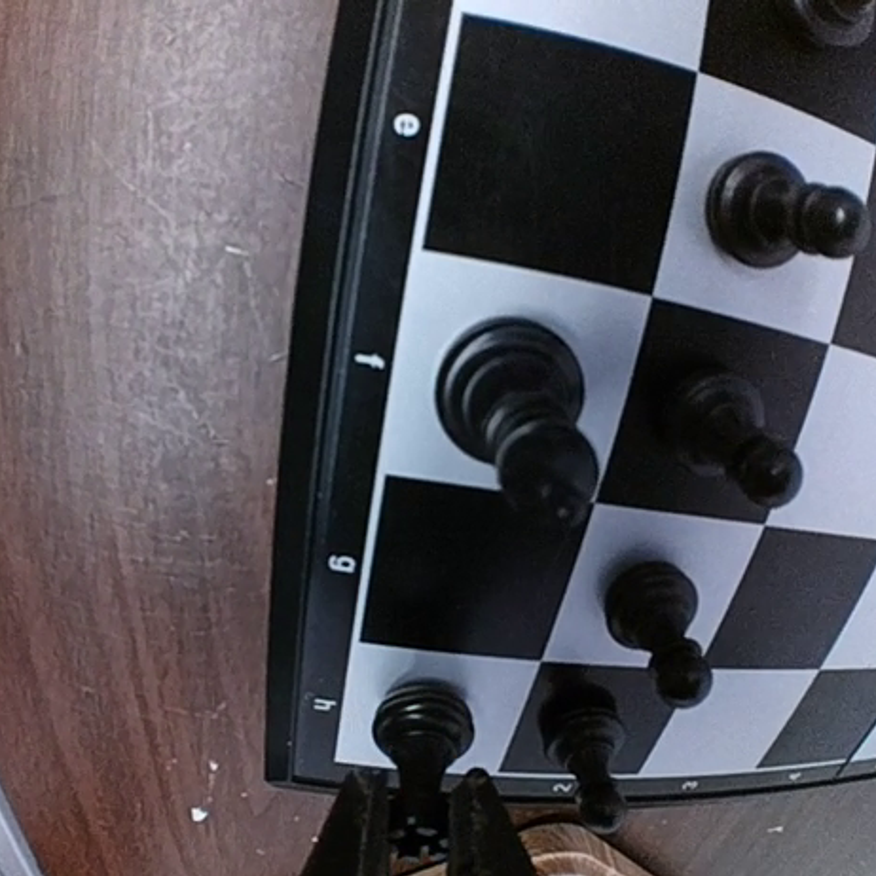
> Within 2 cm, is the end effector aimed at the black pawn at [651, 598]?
Nope.
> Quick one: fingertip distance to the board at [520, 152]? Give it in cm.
About 9.4 cm.
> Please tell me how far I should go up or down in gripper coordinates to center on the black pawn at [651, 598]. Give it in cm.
Up by 2.8 cm.
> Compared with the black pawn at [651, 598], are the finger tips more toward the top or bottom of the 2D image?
Bottom.
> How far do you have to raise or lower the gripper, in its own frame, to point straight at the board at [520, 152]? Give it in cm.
Up by 9.1 cm.
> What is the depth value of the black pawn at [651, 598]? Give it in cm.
About 9.3 cm.
